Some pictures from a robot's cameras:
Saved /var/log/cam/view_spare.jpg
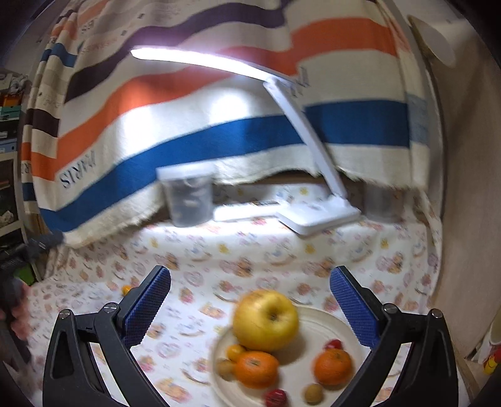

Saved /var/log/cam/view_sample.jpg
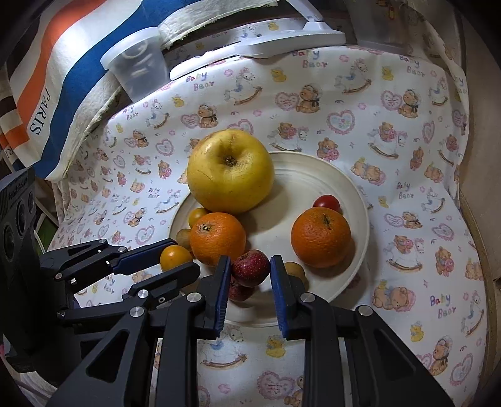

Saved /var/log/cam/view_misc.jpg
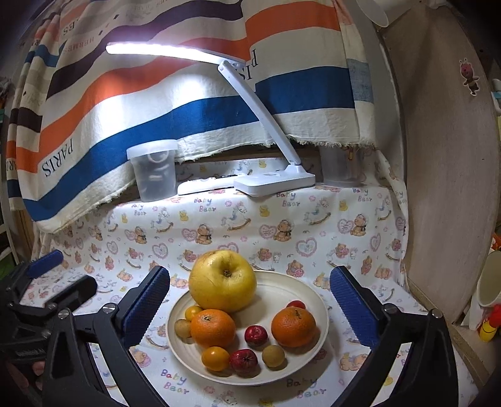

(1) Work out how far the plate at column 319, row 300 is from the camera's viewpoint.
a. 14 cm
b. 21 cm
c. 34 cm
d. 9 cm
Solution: b
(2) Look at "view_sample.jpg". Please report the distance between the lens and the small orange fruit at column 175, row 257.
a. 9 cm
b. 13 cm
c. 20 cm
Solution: b
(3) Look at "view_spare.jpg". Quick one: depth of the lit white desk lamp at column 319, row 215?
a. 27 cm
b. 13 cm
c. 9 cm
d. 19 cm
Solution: a
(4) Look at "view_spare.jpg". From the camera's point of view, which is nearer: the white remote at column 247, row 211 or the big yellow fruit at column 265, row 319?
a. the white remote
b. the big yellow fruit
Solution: b
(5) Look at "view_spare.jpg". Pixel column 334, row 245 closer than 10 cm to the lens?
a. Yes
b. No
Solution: b
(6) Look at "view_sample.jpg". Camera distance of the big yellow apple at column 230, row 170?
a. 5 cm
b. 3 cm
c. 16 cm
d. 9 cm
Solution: c
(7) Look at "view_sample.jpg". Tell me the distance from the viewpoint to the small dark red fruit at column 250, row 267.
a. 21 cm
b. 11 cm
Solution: b
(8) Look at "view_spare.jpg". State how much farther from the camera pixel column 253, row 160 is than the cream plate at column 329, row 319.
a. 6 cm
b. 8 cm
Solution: b
